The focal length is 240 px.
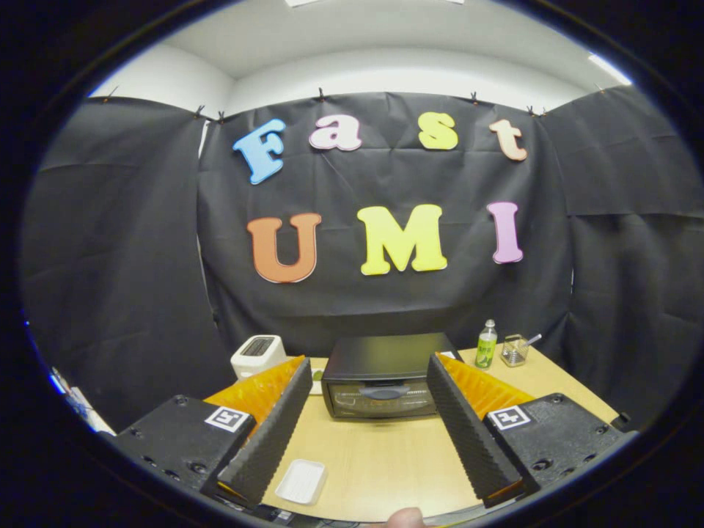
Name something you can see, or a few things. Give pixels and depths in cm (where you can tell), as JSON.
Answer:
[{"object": "wooden table", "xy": [379, 455]}, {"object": "white pop-up toaster", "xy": [257, 354], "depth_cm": 59.9}, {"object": "clear cup", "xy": [515, 350]}, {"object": "black toaster oven", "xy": [383, 375], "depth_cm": 44.3}, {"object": "small white tray", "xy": [301, 481]}, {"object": "green bottle", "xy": [486, 345], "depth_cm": 61.9}]

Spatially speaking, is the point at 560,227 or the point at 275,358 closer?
the point at 275,358

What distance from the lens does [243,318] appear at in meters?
0.956

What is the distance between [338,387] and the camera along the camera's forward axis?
17.98 inches

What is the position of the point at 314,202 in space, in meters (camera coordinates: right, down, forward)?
(-0.157, -0.294, 0.945)

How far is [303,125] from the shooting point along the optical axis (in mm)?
926

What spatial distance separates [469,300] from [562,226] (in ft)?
2.185

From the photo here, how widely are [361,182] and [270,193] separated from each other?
0.396 meters

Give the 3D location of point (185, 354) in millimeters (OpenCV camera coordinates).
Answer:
(-632, 376, 645)

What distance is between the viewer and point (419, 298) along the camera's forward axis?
2.990 feet

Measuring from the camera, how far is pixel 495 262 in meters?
0.875

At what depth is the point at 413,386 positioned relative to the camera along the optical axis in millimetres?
433

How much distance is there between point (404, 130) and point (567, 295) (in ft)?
4.039

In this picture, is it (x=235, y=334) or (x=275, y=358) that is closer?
(x=275, y=358)

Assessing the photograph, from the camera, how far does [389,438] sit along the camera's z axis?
1.319 ft

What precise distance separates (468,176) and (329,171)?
1.998ft

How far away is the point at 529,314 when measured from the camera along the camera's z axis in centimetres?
86.5
